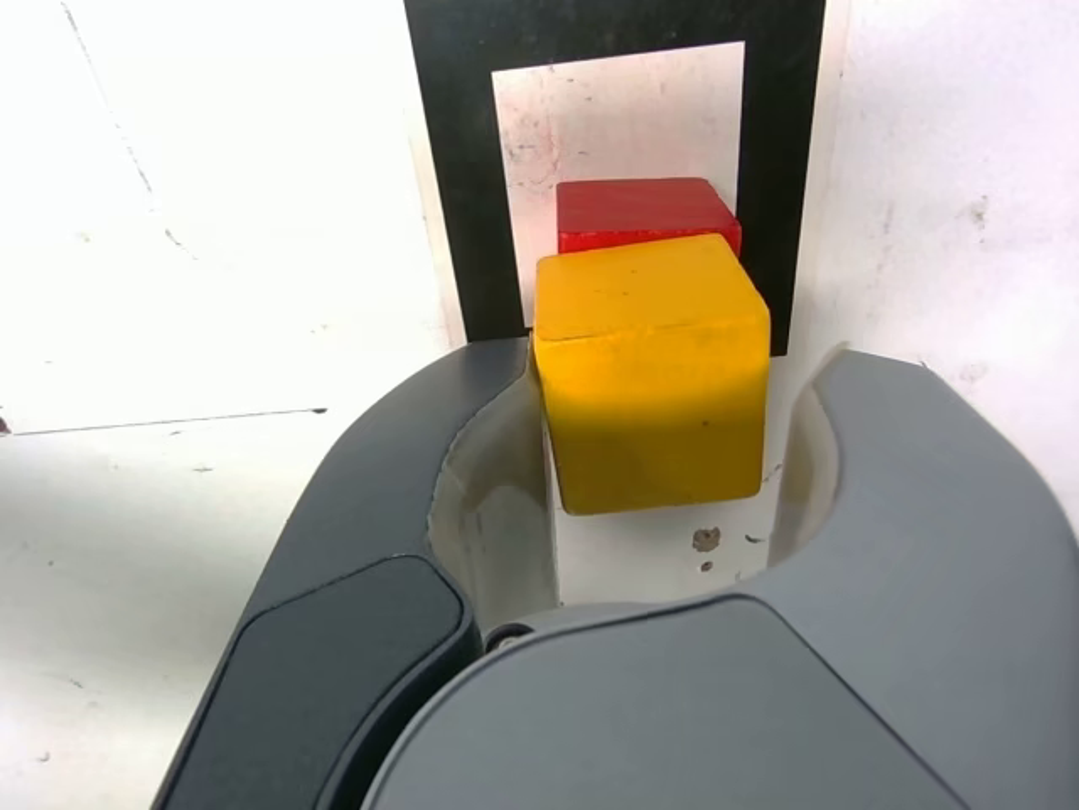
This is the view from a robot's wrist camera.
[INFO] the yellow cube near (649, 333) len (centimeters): 5.4
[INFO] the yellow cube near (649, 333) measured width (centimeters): 3.8
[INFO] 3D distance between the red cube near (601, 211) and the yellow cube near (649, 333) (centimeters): 5.5
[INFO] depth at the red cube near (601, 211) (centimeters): 15.3
